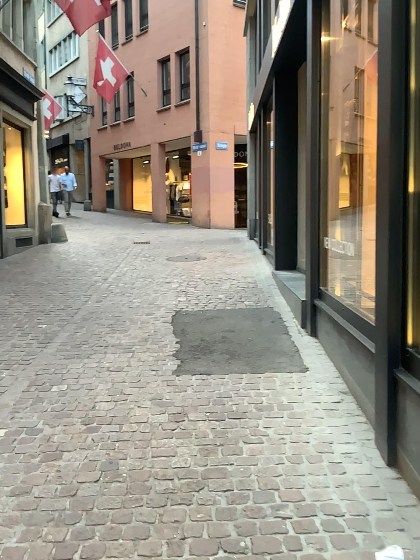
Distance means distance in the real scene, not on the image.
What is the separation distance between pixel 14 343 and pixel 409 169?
347 cm

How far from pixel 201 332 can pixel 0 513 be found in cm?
280

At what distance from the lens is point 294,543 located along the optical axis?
2.12 metres

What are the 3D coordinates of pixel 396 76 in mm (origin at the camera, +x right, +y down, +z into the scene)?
(811, -886, 2530)

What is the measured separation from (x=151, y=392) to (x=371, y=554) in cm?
187

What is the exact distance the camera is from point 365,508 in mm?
2334

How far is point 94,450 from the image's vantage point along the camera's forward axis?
9.48ft

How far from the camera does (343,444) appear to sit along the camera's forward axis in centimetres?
288

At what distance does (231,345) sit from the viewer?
459cm

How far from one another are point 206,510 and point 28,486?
0.80m

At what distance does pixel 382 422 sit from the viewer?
8.89ft

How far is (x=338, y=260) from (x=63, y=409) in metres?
1.98

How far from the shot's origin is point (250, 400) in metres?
3.48

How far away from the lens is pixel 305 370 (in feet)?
13.1

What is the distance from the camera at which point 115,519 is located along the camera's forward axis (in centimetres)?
231

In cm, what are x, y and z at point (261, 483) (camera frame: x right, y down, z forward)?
(22, 87, 255)

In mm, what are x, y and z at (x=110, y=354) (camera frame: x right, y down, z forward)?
(-756, 561, 4475)

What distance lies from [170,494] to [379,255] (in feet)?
4.50
